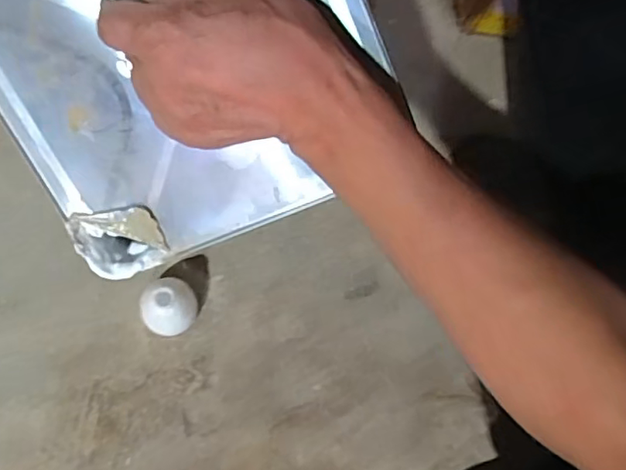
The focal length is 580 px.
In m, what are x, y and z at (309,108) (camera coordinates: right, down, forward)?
(-0.002, -0.063, 0.285)

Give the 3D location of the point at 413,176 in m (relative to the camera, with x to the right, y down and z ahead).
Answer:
(0.048, -0.029, 0.288)

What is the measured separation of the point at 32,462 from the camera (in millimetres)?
609

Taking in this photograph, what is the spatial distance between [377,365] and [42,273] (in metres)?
0.411

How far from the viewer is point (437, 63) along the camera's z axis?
32.86 inches

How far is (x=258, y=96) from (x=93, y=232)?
184 mm

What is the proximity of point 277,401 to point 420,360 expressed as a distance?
176 mm

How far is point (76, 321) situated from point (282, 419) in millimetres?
261

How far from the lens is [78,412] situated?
62.8 centimetres

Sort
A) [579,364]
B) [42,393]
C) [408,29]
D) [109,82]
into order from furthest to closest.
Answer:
[408,29], [42,393], [109,82], [579,364]

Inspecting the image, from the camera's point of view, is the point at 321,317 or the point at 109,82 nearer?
the point at 109,82

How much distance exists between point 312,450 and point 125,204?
400 mm

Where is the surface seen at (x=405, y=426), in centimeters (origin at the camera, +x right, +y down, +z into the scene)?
(10.1, 21.4, 68.7)

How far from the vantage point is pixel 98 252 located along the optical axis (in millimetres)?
402

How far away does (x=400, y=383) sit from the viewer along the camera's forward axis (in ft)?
2.302

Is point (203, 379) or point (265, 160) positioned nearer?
point (265, 160)

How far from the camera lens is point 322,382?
683mm

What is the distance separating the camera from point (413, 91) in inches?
32.46

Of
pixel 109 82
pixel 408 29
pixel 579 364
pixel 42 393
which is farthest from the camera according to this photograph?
pixel 408 29

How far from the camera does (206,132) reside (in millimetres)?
305

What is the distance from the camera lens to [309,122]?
0.954 feet

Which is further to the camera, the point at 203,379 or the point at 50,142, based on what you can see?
the point at 203,379

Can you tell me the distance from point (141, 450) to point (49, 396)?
0.394 ft
